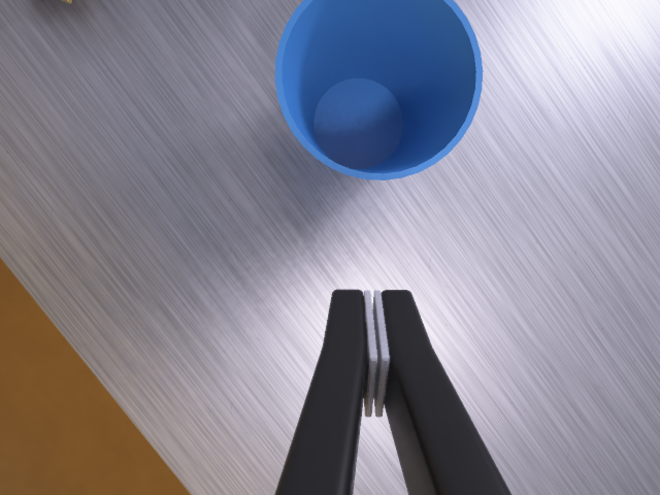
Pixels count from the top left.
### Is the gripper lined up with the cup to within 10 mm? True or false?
False.

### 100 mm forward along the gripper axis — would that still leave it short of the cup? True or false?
True.

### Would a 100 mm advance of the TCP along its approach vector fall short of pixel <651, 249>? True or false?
True.

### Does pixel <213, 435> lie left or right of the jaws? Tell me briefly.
For pixel <213, 435>, it's left.

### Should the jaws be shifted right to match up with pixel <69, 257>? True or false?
False.

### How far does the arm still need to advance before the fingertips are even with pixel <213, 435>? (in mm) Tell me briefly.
78 mm along the approach axis.

